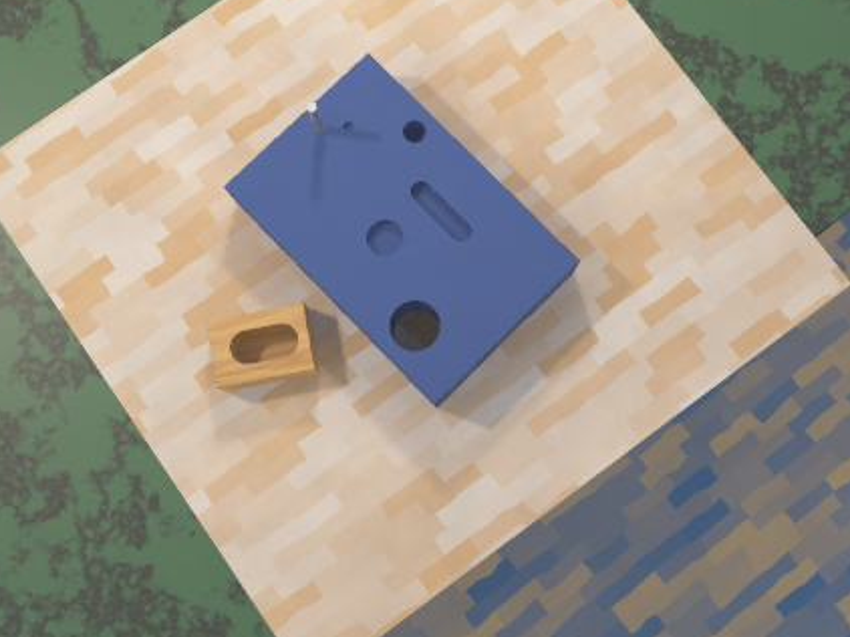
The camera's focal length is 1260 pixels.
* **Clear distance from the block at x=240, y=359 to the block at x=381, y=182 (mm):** 15
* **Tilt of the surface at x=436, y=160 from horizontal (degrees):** 0
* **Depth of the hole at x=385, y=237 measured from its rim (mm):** 7
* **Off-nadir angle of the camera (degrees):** 8
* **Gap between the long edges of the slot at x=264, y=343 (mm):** 23
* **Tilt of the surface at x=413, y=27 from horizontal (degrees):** 0
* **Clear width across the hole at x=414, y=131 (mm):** 15
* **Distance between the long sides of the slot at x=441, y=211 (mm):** 14
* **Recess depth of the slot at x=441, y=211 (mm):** 8
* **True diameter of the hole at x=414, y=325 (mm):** 33
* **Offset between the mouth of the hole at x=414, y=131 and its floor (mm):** 15
